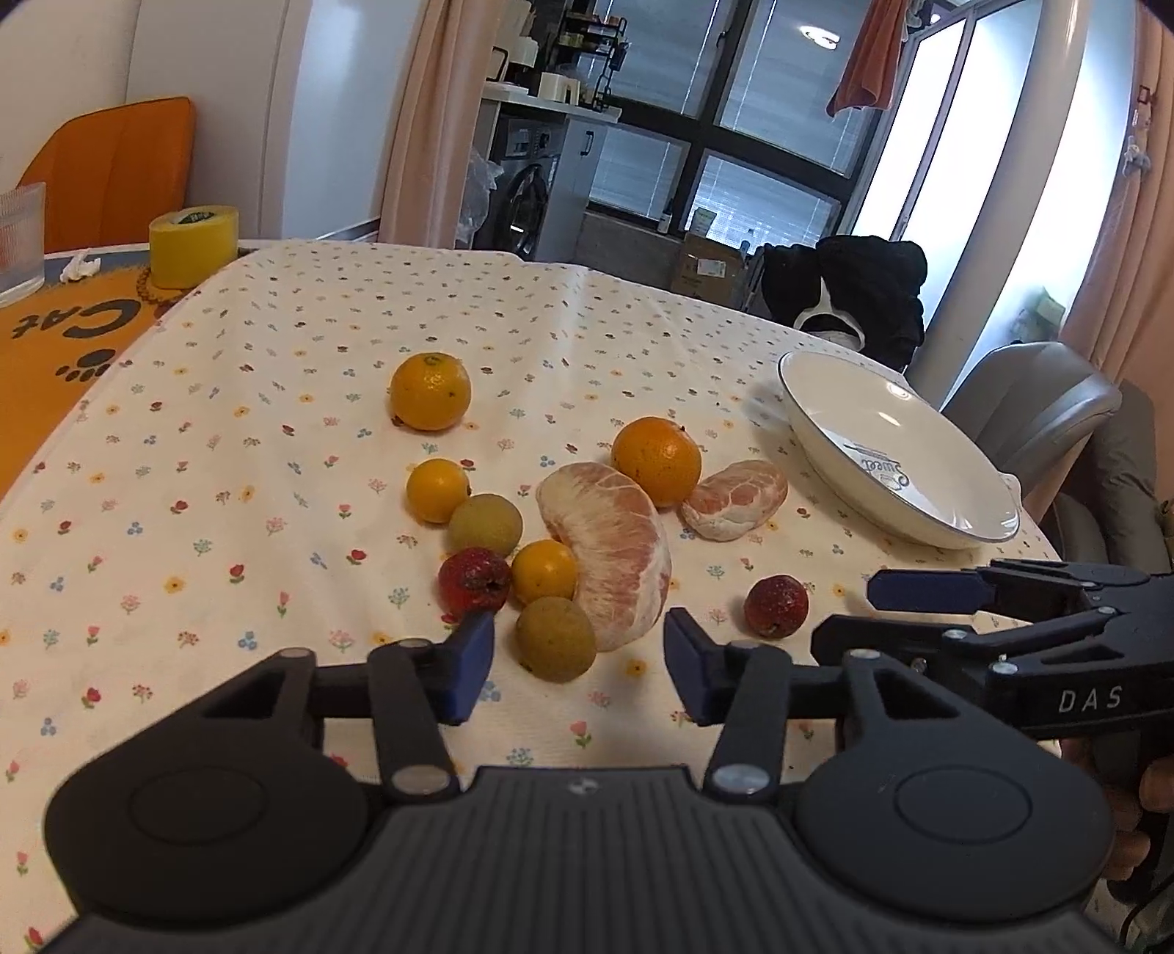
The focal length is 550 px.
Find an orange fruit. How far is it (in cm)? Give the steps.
Location: (654, 452)
Endpoints: (625, 426), (692, 489)
Size in the image = √((692 − 625)² + (489 − 426)²) = 92 px
True size ≈ 4.1 cm
Distance = focal length × true size ÷ size in the image = 550 × 4.1 ÷ 92 = 24.5 cm
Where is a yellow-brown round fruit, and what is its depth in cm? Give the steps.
Location: (556, 637)
Endpoints: (549, 596), (560, 682)
Size in the image = √((560 − 549)² + (682 − 596)²) = 87 px
True size ≈ 2.8 cm
Distance = focal length × true size ÷ size in the image = 550 × 2.8 ÷ 87 = 17.7 cm
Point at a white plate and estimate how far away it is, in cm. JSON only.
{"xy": [886, 452], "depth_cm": 36.9}
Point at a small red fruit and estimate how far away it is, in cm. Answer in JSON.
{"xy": [776, 601], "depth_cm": 19.9}
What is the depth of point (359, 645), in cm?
15.6
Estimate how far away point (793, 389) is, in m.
0.354
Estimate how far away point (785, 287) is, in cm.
115.2
